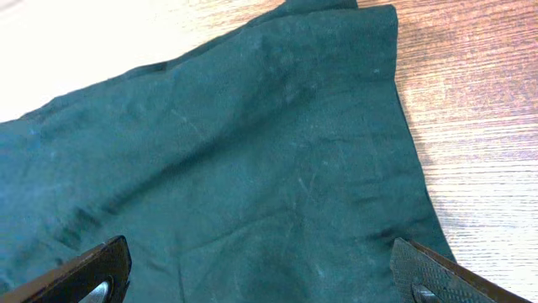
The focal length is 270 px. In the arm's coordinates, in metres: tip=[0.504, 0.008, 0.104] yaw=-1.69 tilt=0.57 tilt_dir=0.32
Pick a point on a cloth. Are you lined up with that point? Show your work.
Cloth: at (252, 152)
Where the gripper would land: (307, 209)
Gap right in the image ≈ -0.044 m
Gap up in the image ≈ 0.044 m
Image right, in the arm's axes = (cos(yaw), sin(yaw)) = (cos(-1.69), sin(-1.69)) = (-0.119, -0.993)
Image up, in the arm's axes = (-sin(yaw), cos(yaw)) = (0.993, -0.119)
Move = gap right × image right + gap up × image up = -0.044 × (-0.119, -0.993) + 0.044 × (0.993, -0.119) = (0.049, 0.038) m
Goal = tip + move = (0.504, 0.008) + (0.049, 0.038) = (0.553, 0.046) m
Length of the move = √(0.049² + 0.038²) = 0.062 m
Lined up (within 0.02 m)? 0.062 ≥ 0.02, so no
